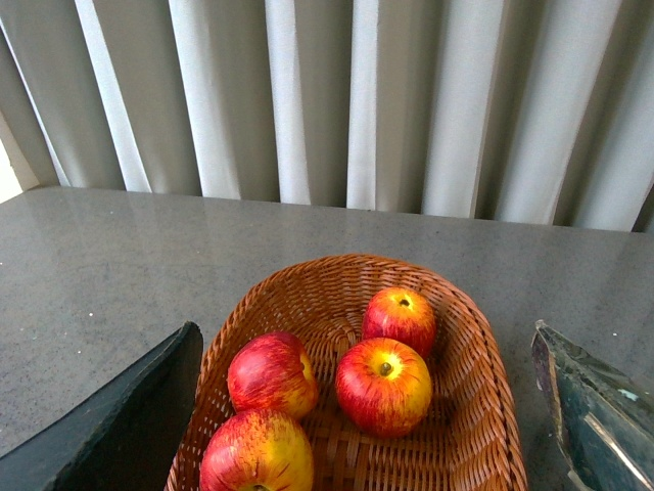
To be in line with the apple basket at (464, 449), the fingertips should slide 0.095 metres right.
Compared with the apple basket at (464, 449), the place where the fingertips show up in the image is higher.
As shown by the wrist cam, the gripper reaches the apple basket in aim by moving down.
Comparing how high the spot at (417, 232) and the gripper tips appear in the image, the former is higher.
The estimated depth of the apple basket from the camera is 0.305 metres.
